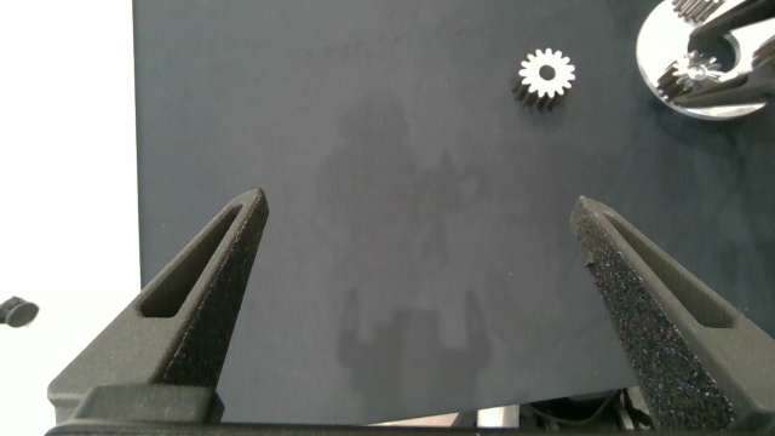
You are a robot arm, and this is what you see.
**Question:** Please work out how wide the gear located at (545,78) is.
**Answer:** 5.0 centimetres.

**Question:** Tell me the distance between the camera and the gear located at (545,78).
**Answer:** 37.7 centimetres.

